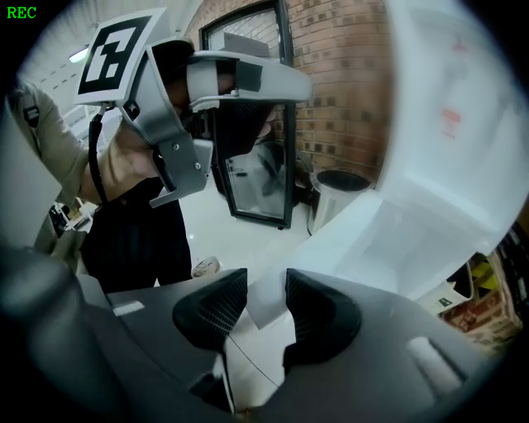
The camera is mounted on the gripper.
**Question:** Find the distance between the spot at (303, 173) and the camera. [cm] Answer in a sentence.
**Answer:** The camera's distance to the spot at (303, 173) comes out to 77 cm.

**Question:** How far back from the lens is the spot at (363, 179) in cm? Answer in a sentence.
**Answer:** The image puts the spot at (363, 179) at a depth of 47 cm.

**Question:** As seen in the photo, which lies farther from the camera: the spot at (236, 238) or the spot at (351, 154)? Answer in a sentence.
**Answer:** Seen from the camera, of the spot at (236, 238) and the spot at (351, 154) the further one is the spot at (236, 238).

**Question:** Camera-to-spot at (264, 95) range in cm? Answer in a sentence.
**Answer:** The spot at (264, 95) has a depth from the camera of 7 cm.

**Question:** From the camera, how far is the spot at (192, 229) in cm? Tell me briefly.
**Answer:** The depth of the spot at (192, 229) is 75 cm.

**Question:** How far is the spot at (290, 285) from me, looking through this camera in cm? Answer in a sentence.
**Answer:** The distance from the camera to the spot at (290, 285) is 10 cm.

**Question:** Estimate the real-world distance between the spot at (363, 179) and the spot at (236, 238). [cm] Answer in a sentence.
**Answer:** As the crow flies, the spot at (363, 179) to the spot at (236, 238) is 69 cm.

